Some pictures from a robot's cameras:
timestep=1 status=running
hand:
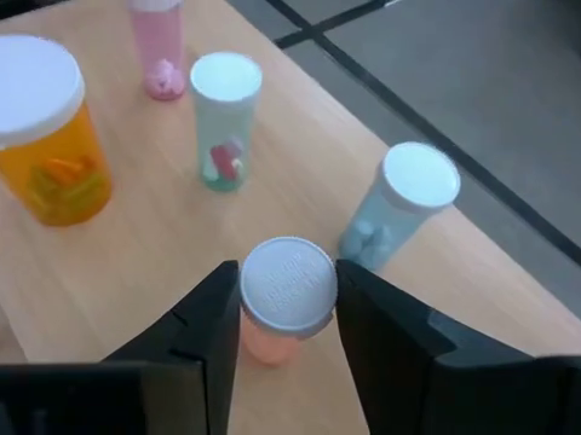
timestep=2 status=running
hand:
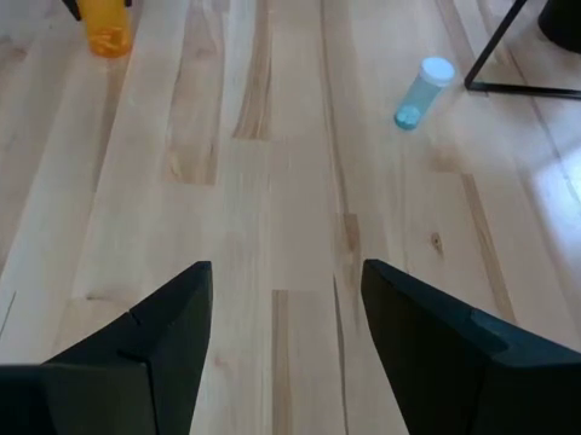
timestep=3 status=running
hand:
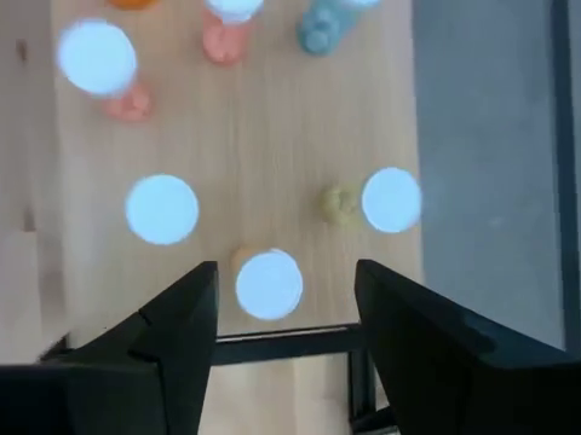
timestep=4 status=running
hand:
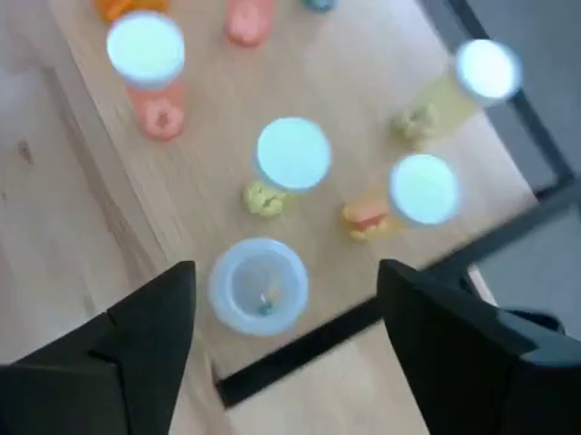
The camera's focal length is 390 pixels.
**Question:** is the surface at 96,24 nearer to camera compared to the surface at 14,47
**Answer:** yes

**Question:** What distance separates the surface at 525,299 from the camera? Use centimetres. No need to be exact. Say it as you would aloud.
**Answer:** one hundred thirty-five centimetres

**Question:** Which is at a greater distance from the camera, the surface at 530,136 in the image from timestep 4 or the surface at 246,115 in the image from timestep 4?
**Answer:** the surface at 530,136 in the image from timestep 4

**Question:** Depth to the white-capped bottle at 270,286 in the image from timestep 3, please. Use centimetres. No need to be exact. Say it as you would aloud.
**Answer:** fifteen centimetres

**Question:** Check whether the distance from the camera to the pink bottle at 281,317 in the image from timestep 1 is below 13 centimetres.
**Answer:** yes

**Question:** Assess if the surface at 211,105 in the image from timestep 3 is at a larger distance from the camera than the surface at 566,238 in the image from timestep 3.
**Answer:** no

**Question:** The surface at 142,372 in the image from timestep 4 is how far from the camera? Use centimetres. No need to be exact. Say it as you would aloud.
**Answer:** seven centimetres

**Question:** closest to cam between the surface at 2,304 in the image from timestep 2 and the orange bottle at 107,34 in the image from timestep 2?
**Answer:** the surface at 2,304 in the image from timestep 2

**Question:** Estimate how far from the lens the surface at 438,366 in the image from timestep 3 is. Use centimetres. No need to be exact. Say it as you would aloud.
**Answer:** seven centimetres

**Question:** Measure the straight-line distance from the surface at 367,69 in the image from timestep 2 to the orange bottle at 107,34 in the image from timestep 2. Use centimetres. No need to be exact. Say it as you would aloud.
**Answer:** twenty-five centimetres

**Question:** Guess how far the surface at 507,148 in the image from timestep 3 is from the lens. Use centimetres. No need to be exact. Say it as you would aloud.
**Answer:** one hundred forty centimetres

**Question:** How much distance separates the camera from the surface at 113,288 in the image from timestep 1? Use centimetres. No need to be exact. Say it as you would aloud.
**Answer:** sixteen centimetres

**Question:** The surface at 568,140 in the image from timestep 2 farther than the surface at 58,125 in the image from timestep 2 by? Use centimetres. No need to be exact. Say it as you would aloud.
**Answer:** nine centimetres

